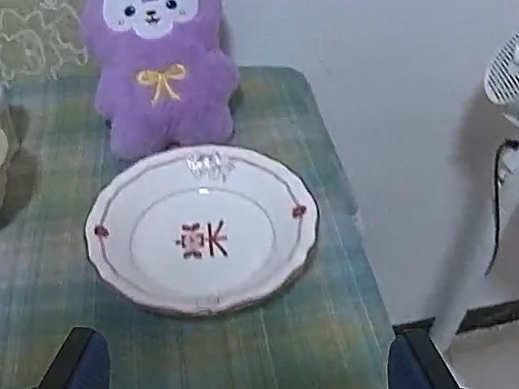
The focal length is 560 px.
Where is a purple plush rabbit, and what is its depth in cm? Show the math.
Location: (152, 18)
Opposite edges: (94, 55), (219, 31)
Apparent size = √((219 − 94)² + (55 − 31)²) = 127 px
Physical size ≈ 12.0 cm
Distance = focal length × physical size / apparent size = 560 × 12.0 / 127 = 52.9 cm
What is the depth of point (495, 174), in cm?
60.4
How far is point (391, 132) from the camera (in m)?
0.747
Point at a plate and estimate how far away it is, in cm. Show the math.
Location: (197, 232)
Opposite edges: (85, 230), (315, 230)
Apparent size = 315 − 85 = 230 px
Physical size ≈ 17.2 cm
Distance = focal length × physical size / apparent size = 560 × 17.2 / 230 = 41.9 cm
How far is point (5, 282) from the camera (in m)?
0.417
